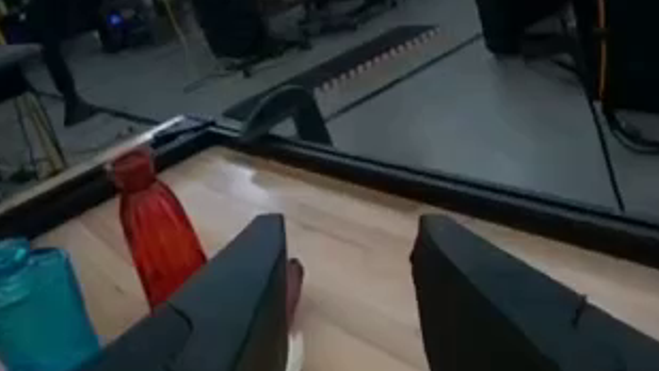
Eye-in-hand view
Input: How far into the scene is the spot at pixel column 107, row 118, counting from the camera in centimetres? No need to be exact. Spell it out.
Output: four hundred thirty-nine centimetres
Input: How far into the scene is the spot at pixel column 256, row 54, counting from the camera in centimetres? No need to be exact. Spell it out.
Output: four hundred eighty-one centimetres
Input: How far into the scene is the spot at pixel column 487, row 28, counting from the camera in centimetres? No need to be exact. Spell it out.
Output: three hundred thirty-five centimetres
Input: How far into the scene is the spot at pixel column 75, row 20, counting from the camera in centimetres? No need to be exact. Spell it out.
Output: five hundred twenty-one centimetres
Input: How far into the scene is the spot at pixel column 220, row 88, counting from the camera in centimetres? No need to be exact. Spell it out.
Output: four hundred twenty-nine centimetres
